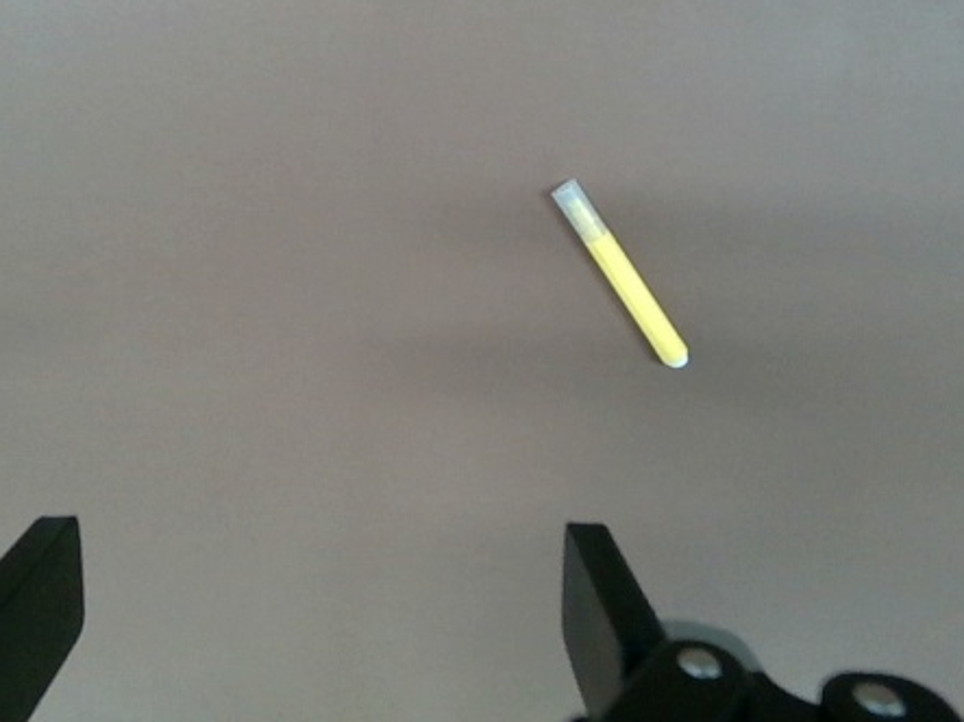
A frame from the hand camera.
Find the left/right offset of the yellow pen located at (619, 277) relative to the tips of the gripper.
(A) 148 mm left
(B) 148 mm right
(B)
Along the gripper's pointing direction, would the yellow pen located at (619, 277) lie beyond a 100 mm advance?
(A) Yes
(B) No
(A)
